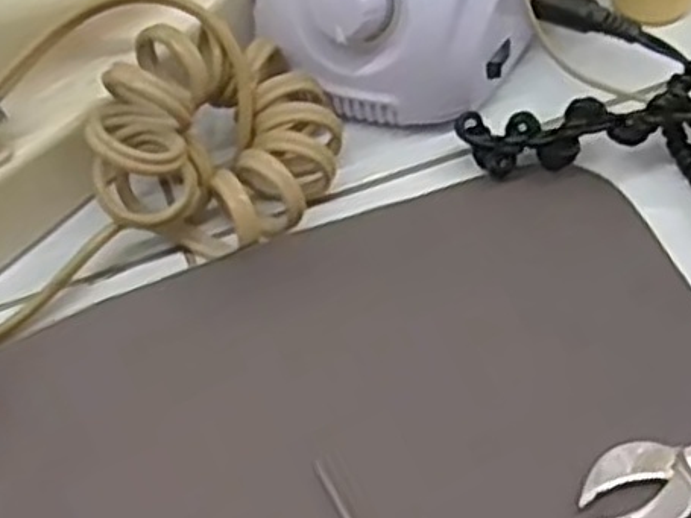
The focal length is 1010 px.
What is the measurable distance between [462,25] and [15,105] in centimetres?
16.7

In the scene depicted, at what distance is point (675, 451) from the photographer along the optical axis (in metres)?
0.33

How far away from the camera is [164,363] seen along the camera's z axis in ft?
1.19

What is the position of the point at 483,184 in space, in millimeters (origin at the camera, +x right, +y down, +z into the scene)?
(55, -29, 396)

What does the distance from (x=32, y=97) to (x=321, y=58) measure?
0.11 metres

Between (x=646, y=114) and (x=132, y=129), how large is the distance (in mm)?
192

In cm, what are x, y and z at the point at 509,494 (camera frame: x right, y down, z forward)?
(5.3, 7.6, 32.6)

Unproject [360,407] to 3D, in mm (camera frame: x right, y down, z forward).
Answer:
(6, 51, 350)

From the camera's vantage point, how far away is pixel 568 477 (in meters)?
0.33

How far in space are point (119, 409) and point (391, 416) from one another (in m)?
0.09

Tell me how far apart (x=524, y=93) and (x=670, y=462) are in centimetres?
17.2

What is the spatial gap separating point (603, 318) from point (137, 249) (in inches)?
6.91

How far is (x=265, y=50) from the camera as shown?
0.40 meters

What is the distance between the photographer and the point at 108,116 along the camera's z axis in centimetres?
37.2

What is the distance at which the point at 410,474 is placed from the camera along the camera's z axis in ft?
1.09

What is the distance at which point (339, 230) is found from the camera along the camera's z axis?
38.8cm

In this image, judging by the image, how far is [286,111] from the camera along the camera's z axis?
38.8 centimetres

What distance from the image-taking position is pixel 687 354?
351mm
